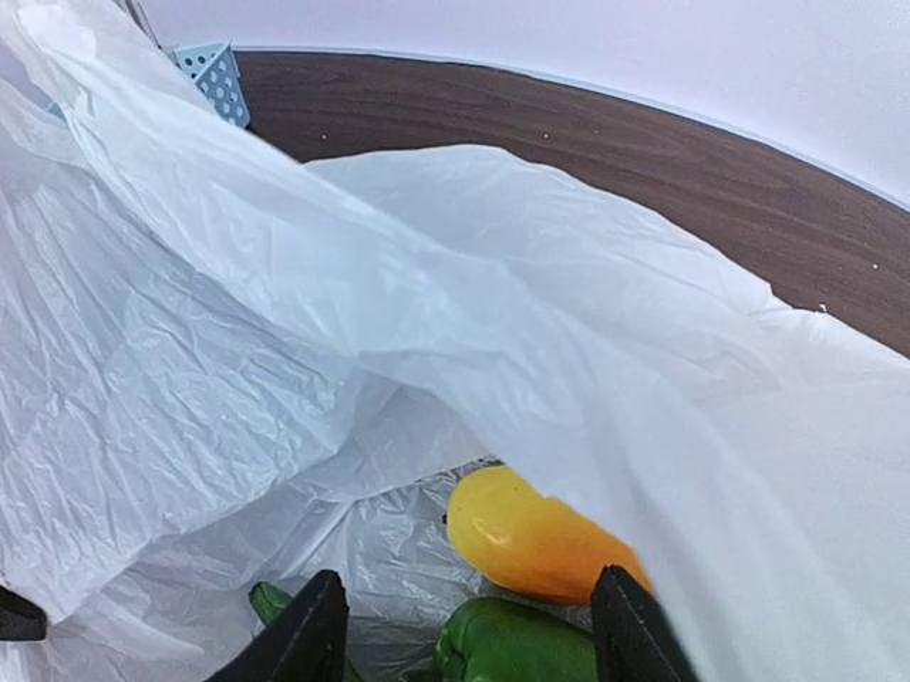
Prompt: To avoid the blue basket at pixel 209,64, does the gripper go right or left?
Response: right

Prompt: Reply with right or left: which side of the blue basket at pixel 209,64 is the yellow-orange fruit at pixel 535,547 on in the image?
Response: right

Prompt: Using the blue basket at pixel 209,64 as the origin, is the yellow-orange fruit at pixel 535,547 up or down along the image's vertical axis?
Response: down

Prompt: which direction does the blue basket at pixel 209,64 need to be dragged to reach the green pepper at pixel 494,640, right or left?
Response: right

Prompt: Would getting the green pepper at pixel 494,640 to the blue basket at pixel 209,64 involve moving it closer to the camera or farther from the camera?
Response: farther

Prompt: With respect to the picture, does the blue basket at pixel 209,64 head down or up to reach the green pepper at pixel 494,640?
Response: down

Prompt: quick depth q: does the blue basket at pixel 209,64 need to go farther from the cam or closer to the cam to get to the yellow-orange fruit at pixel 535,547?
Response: closer

